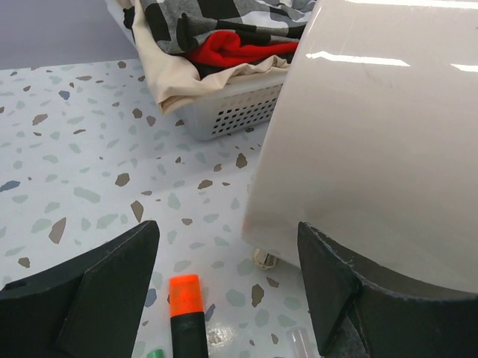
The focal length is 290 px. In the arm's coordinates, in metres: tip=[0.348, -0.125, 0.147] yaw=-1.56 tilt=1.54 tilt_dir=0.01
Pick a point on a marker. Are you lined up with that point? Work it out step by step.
Marker: pixel (188, 324)
Spot straight below the gripper: (214, 309)
Gap right in the picture: about -0.020 m
Gap up in the picture: about -0.018 m
Picture right, in the arm's axes = (cos(yaw), sin(yaw)) = (cos(-1.56), sin(-1.56)) = (0.011, -1.000)
Picture up, in the arm's axes = (-sin(yaw), cos(yaw)) = (1.000, 0.011)
Move = gap right * picture right + gap up * picture up = -0.020 * (0.011, -1.000) + (-0.018) * (1.000, 0.011) = (-0.018, 0.020) m
New position = tip + move = (0.348, -0.125) + (-0.018, 0.020) = (0.330, -0.105) m
Length of the move = sqrt((-0.018)^2 + 0.020^2) = 0.027 m
Lined up (within 0.02 m)? 0.027 >= 0.02, so no
